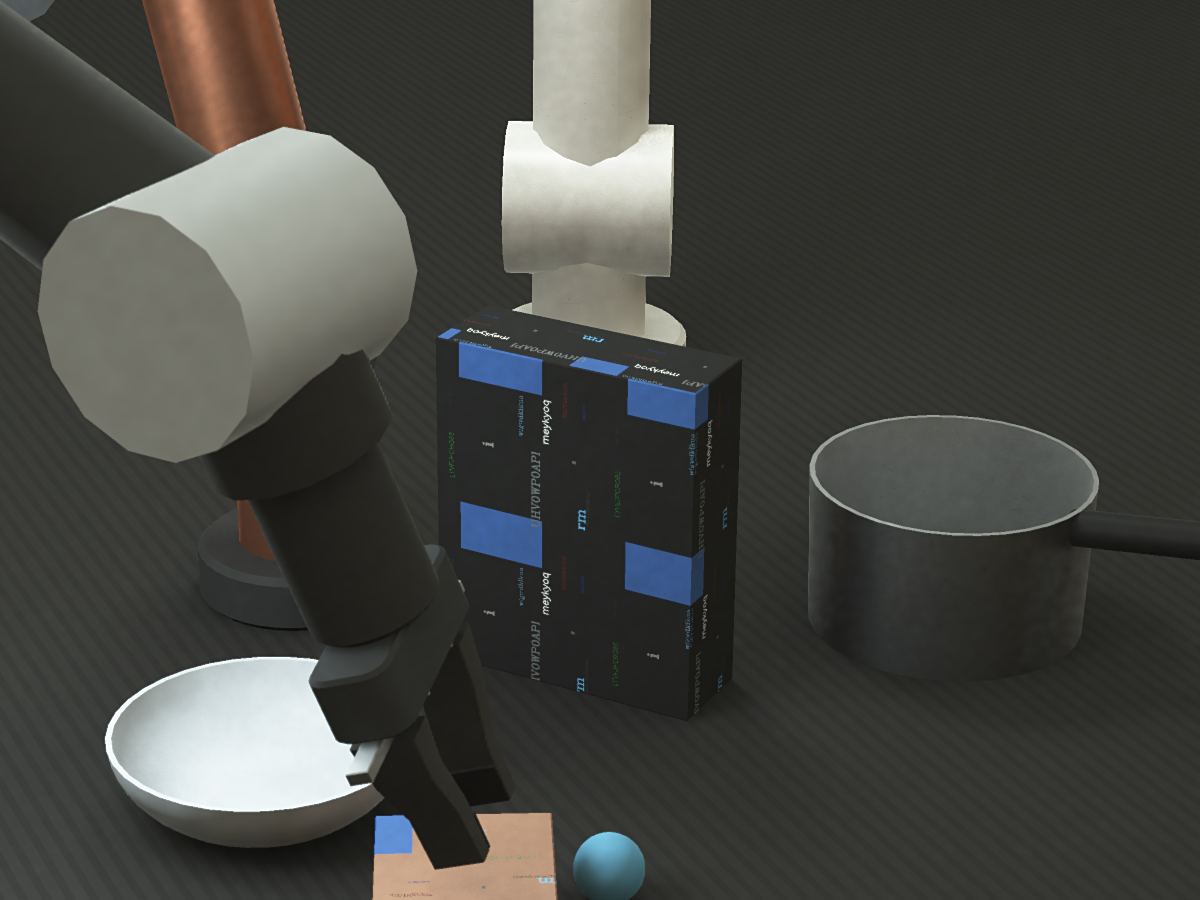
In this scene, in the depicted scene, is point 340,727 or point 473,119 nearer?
point 340,727

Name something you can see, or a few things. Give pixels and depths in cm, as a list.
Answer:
- pot (961, 578): 166.5 cm
- bowl (237, 755): 159.8 cm

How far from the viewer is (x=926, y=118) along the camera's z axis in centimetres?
265.8

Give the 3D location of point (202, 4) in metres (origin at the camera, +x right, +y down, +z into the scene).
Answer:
(-0.217, -0.243, 1.599)

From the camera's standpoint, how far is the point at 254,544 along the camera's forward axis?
1.754m

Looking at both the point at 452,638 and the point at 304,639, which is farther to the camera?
the point at 304,639

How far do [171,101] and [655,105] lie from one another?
108.6 cm

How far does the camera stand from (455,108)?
2672mm

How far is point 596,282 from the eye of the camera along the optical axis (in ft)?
6.676

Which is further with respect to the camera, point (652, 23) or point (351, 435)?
point (652, 23)

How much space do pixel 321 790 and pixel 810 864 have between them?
10.46 inches

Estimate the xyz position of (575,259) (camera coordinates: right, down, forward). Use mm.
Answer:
(-17, -132, 2024)

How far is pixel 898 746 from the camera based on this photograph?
1.626 meters

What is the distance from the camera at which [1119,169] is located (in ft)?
8.308

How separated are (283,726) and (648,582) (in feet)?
0.709

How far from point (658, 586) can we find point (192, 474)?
44.5cm

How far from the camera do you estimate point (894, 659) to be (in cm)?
169.8

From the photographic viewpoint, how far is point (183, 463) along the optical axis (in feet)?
6.429
